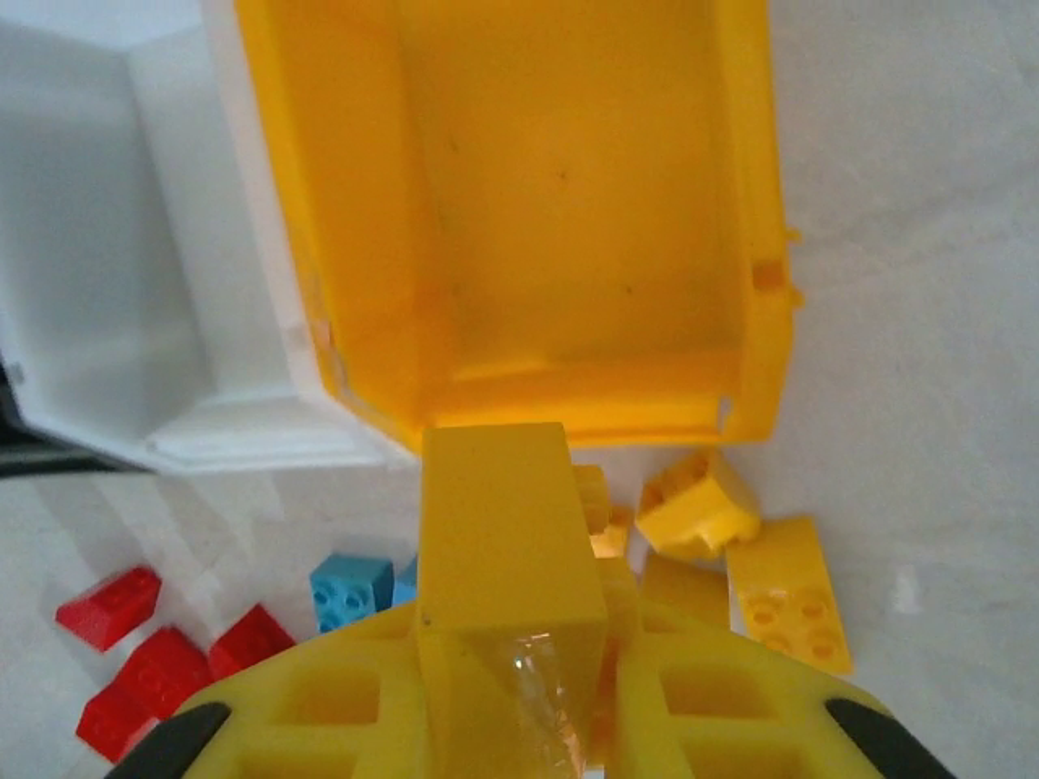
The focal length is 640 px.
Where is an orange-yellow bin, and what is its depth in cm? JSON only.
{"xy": [528, 187], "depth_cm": 22.0}
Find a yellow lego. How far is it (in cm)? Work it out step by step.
Pixel: (776, 572)
Edges: (743, 615), (831, 592)
Span in pixels = √((831 − 743)² + (615 − 592)²) = 91 px
Physical span ≈ 3.0 cm
Depth = focal length × physical span ÷ span in pixels = 640 × 3.0 ÷ 91 = 21.1 cm
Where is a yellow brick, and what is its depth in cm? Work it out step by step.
Pixel: (510, 628)
Edges: (419, 602), (603, 602)
Span in pixels = 603 − 419 = 184 px
Physical span ≈ 2.0 cm
Depth = focal length × physical span ÷ span in pixels = 640 × 2.0 ÷ 184 = 7.0 cm
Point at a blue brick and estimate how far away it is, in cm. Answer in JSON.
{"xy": [351, 588], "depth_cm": 27.5}
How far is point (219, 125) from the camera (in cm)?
24.8
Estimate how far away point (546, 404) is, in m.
0.200
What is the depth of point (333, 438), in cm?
22.9
